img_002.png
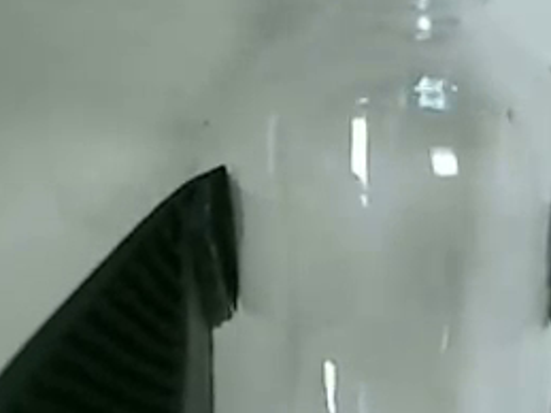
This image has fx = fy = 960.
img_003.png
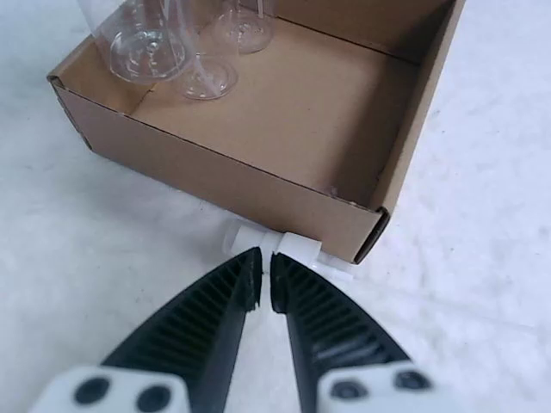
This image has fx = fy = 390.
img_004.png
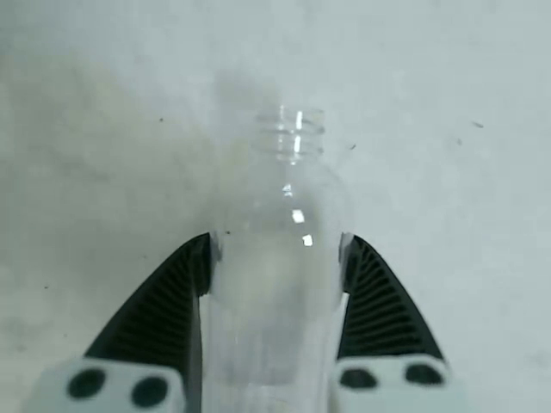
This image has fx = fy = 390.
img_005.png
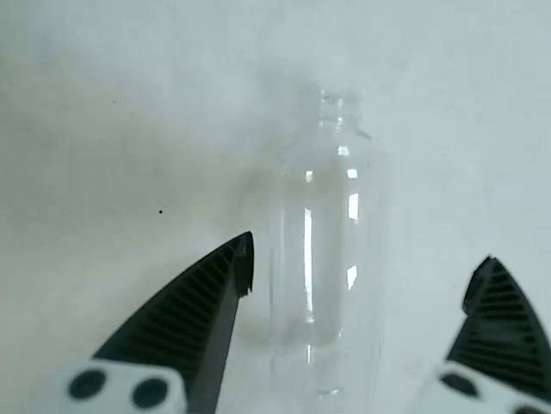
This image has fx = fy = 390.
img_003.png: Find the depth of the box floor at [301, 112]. I'd say 270 mm.
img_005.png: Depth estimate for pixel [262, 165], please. Somewhere near 155 mm.
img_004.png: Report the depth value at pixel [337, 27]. I'd say 121 mm.
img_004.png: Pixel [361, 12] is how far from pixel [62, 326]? My estimate is 155 mm.
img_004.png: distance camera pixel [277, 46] It's roughly 123 mm from the lens.
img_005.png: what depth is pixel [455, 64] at The depth is 164 mm.
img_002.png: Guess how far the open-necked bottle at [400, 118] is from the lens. Its depth is about 132 mm.
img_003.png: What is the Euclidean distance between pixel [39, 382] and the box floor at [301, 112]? It comes to 213 mm.
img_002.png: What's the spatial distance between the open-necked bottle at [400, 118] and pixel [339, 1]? Somewhere around 18 mm.
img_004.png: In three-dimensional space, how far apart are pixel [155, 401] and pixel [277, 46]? Somewhere around 103 mm.
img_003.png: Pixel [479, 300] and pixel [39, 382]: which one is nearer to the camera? Going with pixel [39, 382].
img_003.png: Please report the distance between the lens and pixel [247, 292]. That's 126 mm.
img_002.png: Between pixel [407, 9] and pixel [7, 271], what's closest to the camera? Closer: pixel [407, 9]
